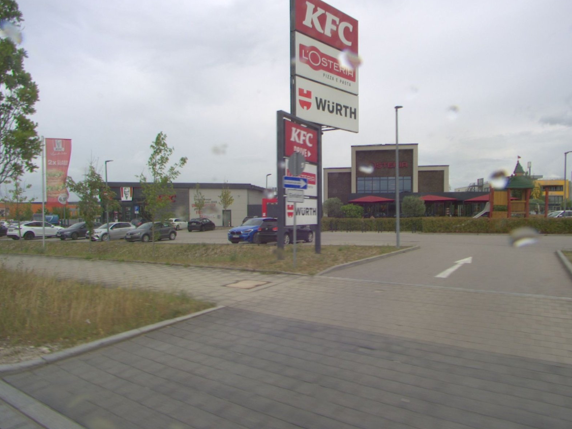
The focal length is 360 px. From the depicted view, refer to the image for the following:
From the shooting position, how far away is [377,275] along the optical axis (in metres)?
8.03

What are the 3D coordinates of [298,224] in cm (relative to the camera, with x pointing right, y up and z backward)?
(43, -31, -1165)

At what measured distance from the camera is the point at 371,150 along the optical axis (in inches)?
1710

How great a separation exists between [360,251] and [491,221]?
15.0 meters

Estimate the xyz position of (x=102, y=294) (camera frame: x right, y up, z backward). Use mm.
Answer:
(-3387, -1425, -6780)

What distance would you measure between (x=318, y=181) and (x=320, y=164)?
0.60 m

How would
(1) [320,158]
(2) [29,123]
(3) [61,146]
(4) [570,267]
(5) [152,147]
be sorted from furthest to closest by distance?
1. (3) [61,146]
2. (5) [152,147]
3. (1) [320,158]
4. (4) [570,267]
5. (2) [29,123]

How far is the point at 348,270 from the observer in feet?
29.2

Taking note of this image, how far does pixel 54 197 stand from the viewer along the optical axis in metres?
22.2

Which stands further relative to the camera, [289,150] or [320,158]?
[320,158]

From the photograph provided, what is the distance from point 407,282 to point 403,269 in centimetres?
209

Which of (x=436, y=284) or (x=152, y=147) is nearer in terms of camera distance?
(x=436, y=284)

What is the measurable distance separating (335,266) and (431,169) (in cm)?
3715

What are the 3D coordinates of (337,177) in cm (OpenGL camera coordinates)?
(648, 442, -4448)

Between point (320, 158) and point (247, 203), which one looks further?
point (247, 203)

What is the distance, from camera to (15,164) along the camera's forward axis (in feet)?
25.7

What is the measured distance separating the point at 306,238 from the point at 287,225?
389 inches

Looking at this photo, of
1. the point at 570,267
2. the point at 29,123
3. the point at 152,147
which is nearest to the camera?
the point at 29,123

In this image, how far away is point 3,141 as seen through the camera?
7.50 m

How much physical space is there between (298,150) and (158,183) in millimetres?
9159

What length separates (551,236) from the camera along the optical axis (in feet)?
71.4

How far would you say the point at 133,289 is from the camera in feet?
22.8

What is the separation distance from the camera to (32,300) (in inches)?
260
